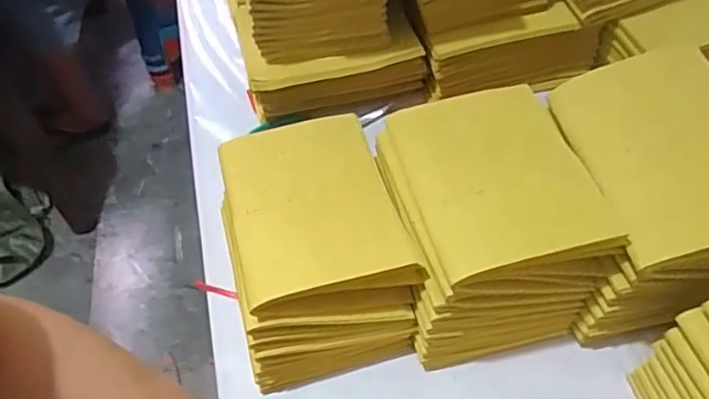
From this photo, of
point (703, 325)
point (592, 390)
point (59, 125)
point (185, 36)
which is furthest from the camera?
point (59, 125)

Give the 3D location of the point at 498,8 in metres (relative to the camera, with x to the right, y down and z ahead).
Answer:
(0.134, -0.176, 0.560)

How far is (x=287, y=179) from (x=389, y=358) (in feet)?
0.50

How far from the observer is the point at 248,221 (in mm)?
425

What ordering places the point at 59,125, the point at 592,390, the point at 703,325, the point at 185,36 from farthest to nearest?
the point at 59,125 > the point at 185,36 > the point at 592,390 > the point at 703,325

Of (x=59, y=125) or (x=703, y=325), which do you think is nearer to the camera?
(x=703, y=325)

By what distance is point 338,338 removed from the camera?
41.6 cm

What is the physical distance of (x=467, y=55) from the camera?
56.1cm

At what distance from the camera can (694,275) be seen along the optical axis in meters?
0.39

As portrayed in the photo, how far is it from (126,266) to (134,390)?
136.4 centimetres

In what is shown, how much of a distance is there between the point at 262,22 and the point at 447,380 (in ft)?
1.08

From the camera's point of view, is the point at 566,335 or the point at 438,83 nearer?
the point at 566,335

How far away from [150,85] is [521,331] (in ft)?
5.85

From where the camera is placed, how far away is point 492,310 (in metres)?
0.40

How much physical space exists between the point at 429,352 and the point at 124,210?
4.787 feet

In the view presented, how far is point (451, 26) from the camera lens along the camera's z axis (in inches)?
22.32

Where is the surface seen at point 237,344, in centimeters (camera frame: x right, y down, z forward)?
(-9.3, 11.5, 48.3)

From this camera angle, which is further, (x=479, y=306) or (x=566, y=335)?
(x=566, y=335)

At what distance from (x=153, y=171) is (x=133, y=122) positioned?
0.19m

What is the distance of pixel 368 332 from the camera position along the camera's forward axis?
42.1 cm

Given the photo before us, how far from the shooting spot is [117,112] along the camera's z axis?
6.287 ft

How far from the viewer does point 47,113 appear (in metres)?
1.85

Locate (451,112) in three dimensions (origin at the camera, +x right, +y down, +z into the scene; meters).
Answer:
(0.074, -0.067, 0.464)
